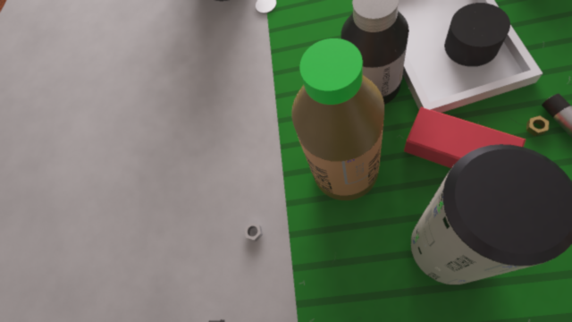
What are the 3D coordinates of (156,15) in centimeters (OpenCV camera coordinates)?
(-14.8, -16.6, 42.6)

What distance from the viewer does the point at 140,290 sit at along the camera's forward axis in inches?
12.25

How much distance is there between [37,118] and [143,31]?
5.86 inches

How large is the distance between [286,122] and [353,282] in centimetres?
14.9

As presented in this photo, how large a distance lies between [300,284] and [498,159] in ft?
0.58

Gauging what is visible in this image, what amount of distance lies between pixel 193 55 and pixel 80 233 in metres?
0.21

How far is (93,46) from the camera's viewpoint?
0.43 meters

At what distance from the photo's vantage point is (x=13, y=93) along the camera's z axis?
42.5 cm

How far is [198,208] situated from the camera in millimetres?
328

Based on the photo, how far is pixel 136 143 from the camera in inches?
14.43

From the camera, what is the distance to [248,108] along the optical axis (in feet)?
1.17

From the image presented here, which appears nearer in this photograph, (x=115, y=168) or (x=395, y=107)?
(x=395, y=107)

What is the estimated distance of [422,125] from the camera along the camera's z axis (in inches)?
11.45

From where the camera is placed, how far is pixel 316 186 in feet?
1.03

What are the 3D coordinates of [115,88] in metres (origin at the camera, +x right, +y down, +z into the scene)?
(-0.182, -0.077, 0.397)

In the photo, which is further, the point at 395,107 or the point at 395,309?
the point at 395,107

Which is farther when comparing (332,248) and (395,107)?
(395,107)
